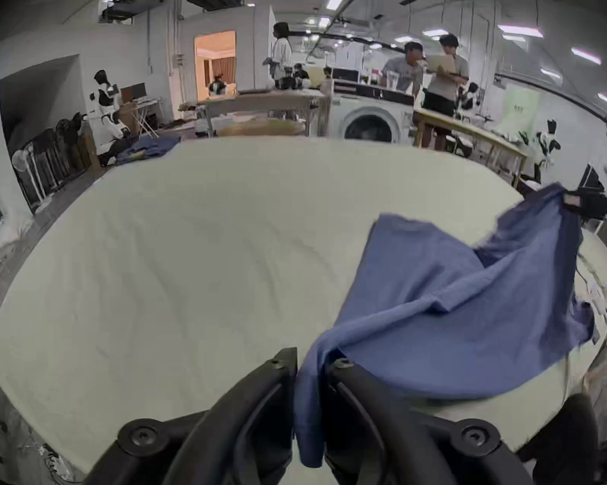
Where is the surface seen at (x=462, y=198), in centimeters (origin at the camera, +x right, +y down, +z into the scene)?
(51.0, -14.8, 57.8)

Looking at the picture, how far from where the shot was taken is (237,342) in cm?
23.1

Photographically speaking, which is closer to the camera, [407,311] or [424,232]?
[407,311]

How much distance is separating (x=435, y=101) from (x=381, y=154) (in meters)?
2.012

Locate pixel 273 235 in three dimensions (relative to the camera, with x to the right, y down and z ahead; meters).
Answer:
(-0.051, -0.011, 0.375)

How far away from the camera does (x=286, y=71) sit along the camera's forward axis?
2.135 m

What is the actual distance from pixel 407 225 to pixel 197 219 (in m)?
0.414

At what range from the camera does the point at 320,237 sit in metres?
0.380

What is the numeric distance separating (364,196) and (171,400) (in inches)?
20.93

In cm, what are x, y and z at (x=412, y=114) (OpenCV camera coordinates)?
(75.1, -90.1, 123.4)

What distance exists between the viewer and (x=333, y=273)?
320 millimetres

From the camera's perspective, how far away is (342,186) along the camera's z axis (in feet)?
1.780

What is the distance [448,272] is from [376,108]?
1.324 m

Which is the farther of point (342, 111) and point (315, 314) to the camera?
point (342, 111)

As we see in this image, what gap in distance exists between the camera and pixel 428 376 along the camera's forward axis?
188mm

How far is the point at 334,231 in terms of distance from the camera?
0.396 metres

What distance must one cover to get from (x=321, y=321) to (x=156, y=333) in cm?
21.6

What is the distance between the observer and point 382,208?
0.474m

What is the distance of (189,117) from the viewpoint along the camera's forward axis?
444.8 centimetres

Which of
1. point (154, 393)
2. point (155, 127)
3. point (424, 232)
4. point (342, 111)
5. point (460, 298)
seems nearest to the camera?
point (154, 393)

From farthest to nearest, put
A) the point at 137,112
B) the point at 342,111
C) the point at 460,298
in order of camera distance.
the point at 137,112
the point at 342,111
the point at 460,298

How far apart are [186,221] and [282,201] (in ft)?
0.672

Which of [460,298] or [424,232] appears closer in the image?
[460,298]
